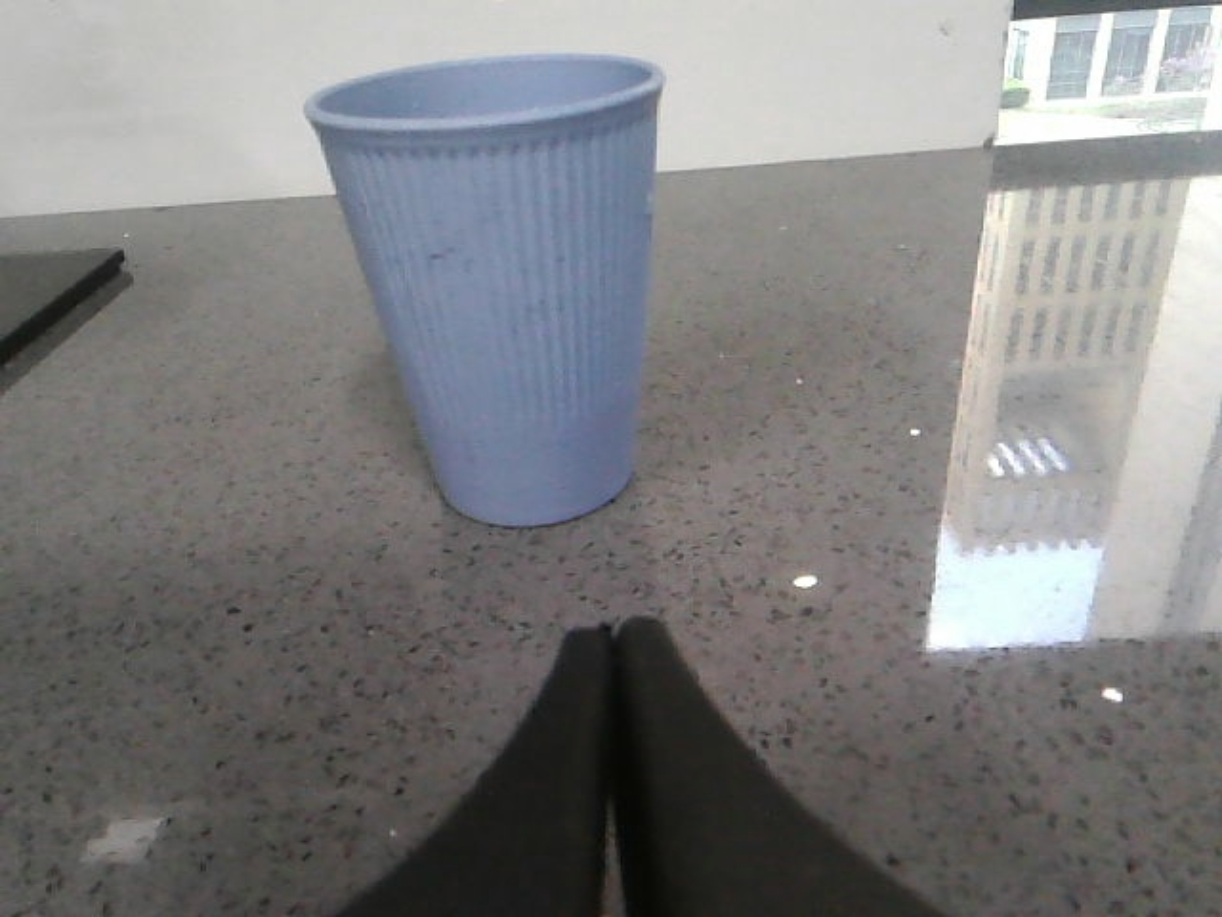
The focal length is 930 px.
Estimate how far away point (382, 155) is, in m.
0.189
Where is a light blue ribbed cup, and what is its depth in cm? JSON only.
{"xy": [499, 287], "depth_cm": 20.2}
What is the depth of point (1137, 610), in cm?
20.7
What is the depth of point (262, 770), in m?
0.183
